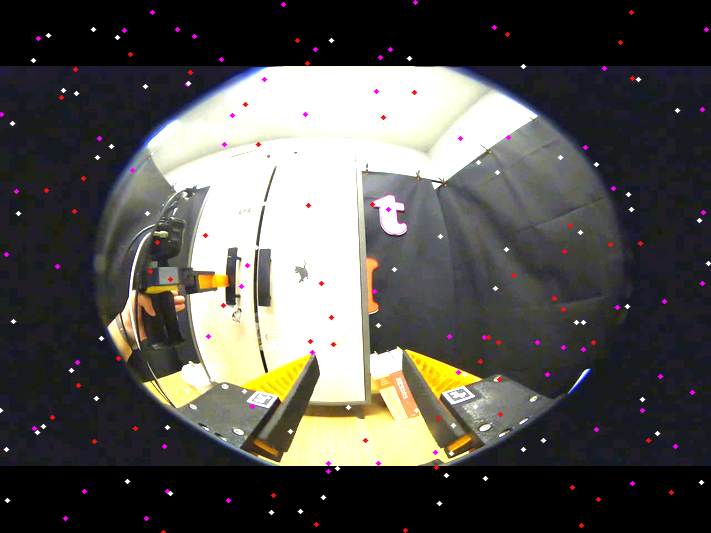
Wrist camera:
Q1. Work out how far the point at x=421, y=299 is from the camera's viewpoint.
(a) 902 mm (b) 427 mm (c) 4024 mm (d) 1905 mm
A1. a

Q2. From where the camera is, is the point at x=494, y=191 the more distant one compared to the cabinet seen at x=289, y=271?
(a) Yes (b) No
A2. a

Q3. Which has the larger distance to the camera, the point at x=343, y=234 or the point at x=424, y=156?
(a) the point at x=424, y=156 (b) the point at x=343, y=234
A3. a

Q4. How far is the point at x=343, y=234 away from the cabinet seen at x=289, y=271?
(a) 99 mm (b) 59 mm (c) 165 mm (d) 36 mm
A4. c

